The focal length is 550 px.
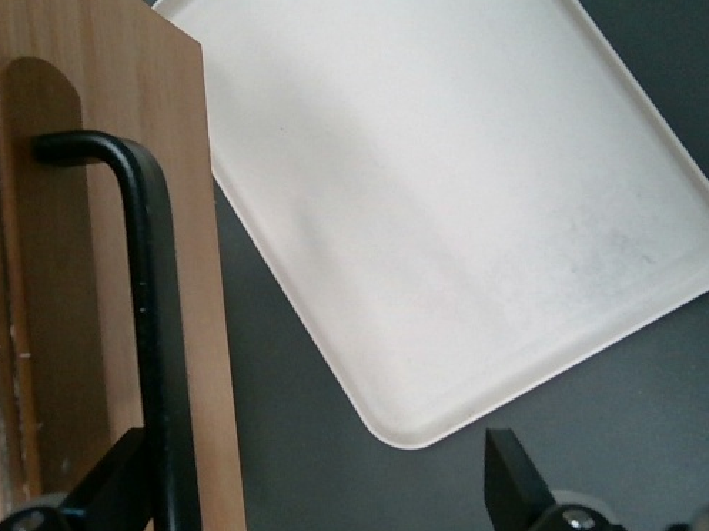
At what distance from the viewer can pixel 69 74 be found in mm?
167

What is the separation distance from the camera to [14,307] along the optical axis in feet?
0.442

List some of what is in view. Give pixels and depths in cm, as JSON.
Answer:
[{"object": "drawer", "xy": [62, 191], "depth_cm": 15.3}, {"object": "tray", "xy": [460, 180], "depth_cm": 37.2}, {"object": "handle", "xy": [151, 337], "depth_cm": 13.3}]

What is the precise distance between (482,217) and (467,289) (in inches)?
1.95

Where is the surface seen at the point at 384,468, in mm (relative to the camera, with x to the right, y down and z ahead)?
(22, 147, 401)

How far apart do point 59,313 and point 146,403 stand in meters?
0.038

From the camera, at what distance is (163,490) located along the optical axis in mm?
131

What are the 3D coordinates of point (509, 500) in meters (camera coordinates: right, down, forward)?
(0.032, 0.049, 0.115)

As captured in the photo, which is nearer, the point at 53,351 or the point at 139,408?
the point at 53,351

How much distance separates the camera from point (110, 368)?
0.164 m

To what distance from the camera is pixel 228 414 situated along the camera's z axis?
0.222 metres

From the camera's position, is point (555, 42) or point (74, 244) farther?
point (555, 42)

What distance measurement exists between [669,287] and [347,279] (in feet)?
0.688

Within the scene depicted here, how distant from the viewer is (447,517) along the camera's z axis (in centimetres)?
39.2

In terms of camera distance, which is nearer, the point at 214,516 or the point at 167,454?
the point at 167,454

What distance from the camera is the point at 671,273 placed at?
0.345m

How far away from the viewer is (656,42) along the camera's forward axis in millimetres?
337

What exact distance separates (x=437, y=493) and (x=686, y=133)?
0.290 meters
